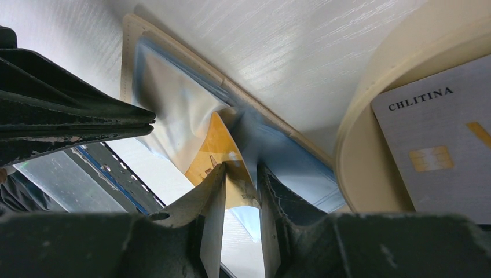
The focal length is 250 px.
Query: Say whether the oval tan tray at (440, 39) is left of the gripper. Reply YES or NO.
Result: NO
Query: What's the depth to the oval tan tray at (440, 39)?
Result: 4 cm
